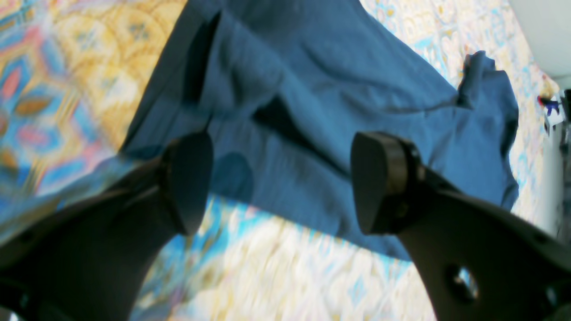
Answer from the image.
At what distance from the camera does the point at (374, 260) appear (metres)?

around 0.275 m

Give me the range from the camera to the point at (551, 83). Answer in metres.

around 0.796 m

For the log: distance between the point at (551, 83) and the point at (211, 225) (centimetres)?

around 116.5 cm

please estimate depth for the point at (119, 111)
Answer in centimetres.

around 14.7 cm

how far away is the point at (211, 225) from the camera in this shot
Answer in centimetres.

around 17.5 cm

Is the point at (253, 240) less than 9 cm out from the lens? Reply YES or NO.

NO

